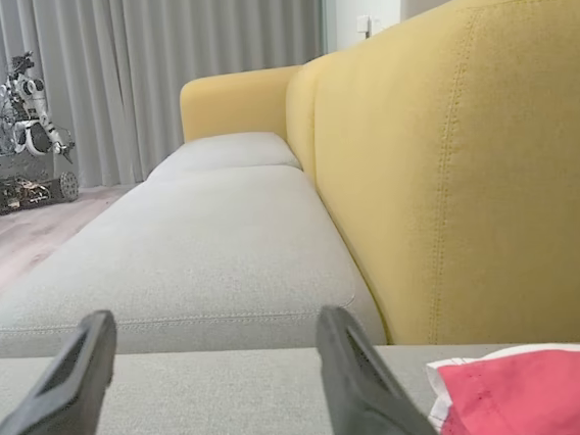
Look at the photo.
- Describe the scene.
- The camera looks along a sofa with light grey seat cushions and a yellow back and armrest. A red and white item lies at the lower right, and two dark gripper fingers reach in from the bottom. Grey curtains hang in the background, with a wheeled robot on the floor at the left.
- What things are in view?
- A sofa, a curtain, a wheeled machine with a robotic arm, a red and white cloth-like item, a wooden-looking floor and two gripper fingers.
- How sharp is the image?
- Somewhat soft, with blurry gripper fingers
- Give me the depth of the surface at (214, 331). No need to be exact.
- I'd say 61 cm.
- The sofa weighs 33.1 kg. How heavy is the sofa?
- 33.1 kg
